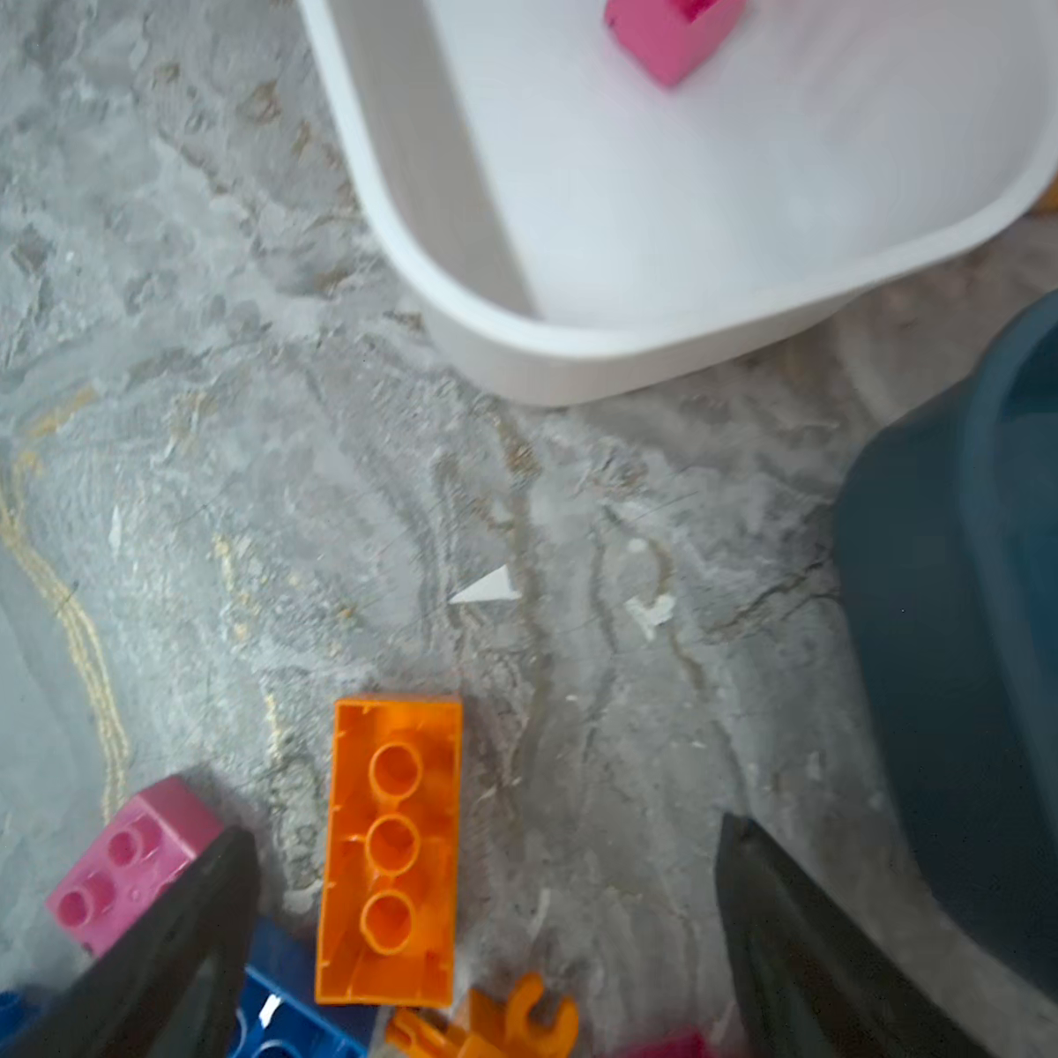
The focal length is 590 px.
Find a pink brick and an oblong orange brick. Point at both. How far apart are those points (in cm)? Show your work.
Pink brick: pixel (674, 36), depth ~ 18.0 cm
Oblong orange brick: pixel (391, 852), depth ~ 14.6 cm
Offset across the image ~ 23.0 cm
Depth offset = 18.0 - 14.6 = 3.4 cm
Straight-line distance = sqrt(offset across the image**2 + depth offset**2) = sqrt(23.0**2 + 3.4**2) = 23.2 cm
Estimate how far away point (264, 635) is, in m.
0.17
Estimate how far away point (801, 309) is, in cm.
12.4
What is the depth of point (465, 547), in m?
0.18
